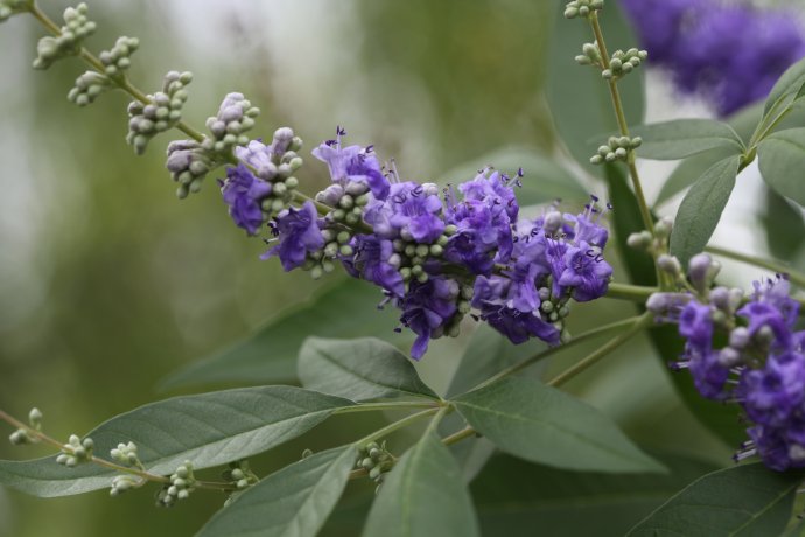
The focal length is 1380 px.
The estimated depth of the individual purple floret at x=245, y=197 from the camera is 166 mm.
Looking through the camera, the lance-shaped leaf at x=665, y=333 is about 212 mm away.
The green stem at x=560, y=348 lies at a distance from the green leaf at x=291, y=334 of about 70 mm.
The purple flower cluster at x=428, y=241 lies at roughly 169 mm from the camera.
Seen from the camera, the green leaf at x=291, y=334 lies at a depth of 243 mm.
